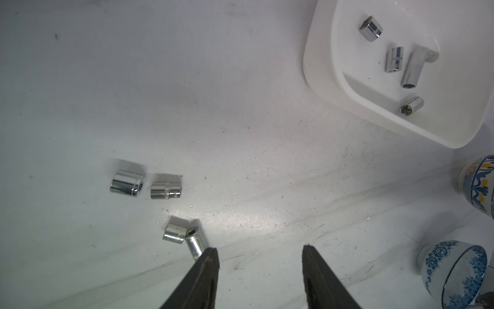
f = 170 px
(1) If this photo were rotated 90 degrees clockwise, would the bowls located at x=438, y=264 end up nearer the bottom or top?
Solution: Bottom
(2) If I tell the robot to shift its gripper rightward in the camera frame, will that help it reach the sockets located at x=128, y=183?
Solution: No
(3) To tow the sockets located at x=128, y=183 toward the nearer side edge of the picture, do you pull it right?
Solution: No
